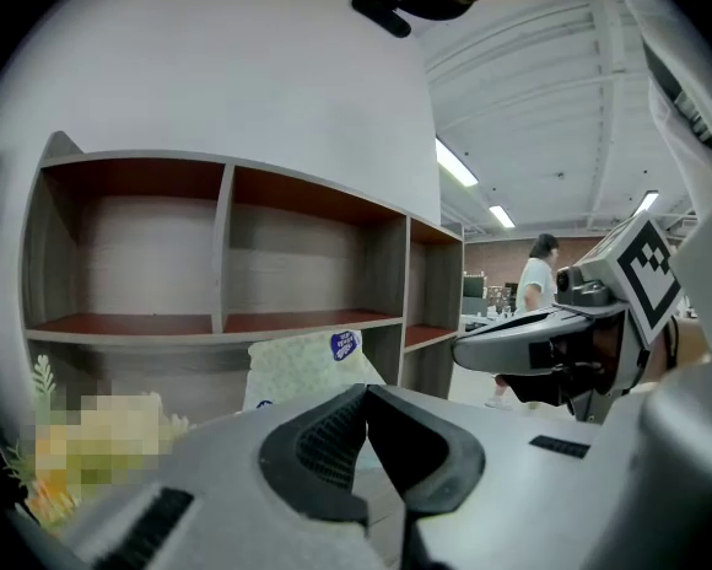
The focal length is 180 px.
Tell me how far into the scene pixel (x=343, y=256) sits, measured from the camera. About 41.9 centimetres
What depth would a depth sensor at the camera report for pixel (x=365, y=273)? About 45.1 centimetres
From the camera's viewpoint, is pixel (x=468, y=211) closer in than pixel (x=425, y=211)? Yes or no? No
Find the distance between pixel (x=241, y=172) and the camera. About 19.7 centimetres
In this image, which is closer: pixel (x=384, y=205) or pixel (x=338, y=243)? Pixel (x=384, y=205)
